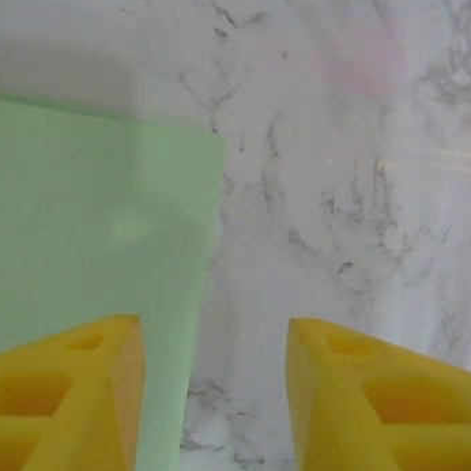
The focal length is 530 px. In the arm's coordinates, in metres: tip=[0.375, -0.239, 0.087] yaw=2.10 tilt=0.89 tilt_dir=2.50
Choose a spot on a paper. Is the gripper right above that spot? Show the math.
Paper: pixel (70, 222)
Going straight down, the gripper lands at: (10, 249)
Error right in the picture ≈ 0.018 m
Error up in the picture ≈ 0.003 m
Picture right, in the arm's axes = (cos(yaw), sin(yaw)) = (cos(2.10), sin(2.10)) = (-0.505, 0.863)
Picture up, in the arm's axes = (-sin(yaw), cos(yaw)) = (-0.863, -0.505)
Move = error right × picture right + error up × picture up = 0.018 × (-0.505, 0.863) + 0.003 × (-0.863, -0.505) = (-0.012, 0.014) m
Target = tip + move = (0.375, -0.239) + (-0.012, 0.014) = (0.363, -0.225) m
Length of the move = √((-0.012)² + 0.014²) = 0.018 m
Lined up (within 0.02 m)? 0.018 < 0.02, so yes
